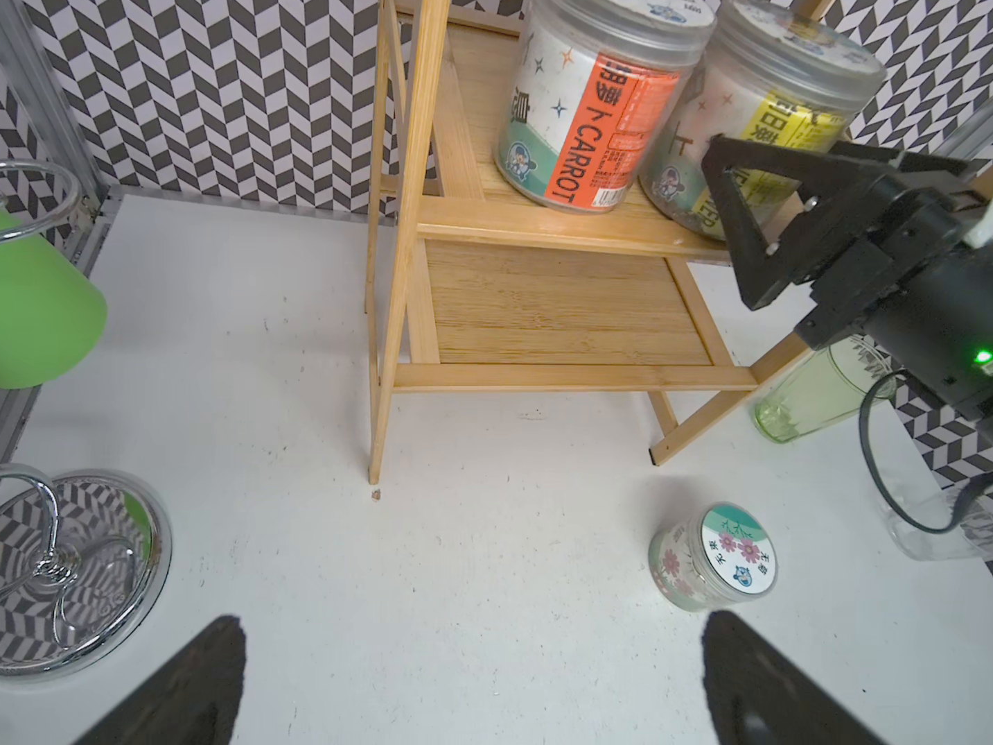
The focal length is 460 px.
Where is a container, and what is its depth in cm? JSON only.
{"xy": [616, 29], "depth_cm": 18.7}
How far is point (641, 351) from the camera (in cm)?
40.1
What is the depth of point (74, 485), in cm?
39.6
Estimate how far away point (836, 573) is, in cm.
53.3
